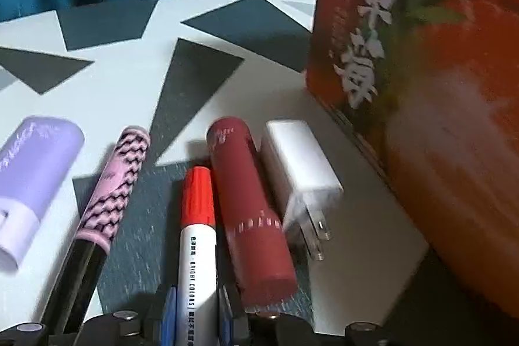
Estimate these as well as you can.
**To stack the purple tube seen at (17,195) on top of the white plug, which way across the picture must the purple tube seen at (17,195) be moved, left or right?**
right

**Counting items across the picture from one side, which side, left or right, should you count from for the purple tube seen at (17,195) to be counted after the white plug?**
right

